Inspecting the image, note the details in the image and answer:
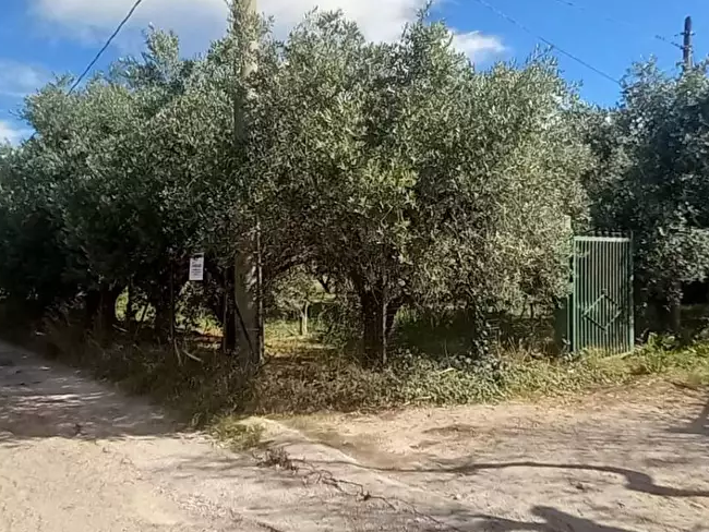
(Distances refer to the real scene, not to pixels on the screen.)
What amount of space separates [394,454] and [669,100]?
31.0ft

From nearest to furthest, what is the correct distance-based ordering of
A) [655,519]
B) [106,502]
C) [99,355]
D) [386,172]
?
[655,519]
[106,502]
[386,172]
[99,355]

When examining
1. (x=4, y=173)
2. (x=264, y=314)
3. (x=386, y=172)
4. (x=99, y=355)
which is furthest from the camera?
(x=4, y=173)

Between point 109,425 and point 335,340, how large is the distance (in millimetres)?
3451

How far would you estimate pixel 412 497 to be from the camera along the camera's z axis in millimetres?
5813

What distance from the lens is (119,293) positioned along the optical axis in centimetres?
1584

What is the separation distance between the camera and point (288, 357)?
11673mm

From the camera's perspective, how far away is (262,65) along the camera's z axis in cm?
938

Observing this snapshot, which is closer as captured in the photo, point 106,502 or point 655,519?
point 655,519

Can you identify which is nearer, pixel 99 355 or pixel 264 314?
pixel 264 314

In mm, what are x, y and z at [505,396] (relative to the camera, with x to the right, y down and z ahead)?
(1928, 1661, 9468)

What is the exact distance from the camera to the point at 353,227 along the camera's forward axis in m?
8.82

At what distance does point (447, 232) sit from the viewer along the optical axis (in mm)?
9151

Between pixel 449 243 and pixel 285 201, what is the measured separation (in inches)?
81.7

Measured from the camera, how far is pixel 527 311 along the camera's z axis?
37.6 ft

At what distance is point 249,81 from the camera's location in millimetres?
9302

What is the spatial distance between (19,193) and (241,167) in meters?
9.14

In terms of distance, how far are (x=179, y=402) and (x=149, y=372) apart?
1810 mm

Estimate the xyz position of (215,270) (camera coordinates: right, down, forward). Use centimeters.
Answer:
(-227, 8, 1214)

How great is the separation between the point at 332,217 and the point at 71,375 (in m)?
7.09

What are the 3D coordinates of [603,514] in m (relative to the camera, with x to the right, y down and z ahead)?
(1.79, 1.78, 5.33)

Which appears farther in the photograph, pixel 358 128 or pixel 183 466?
pixel 358 128

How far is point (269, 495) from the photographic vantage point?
6.17 meters
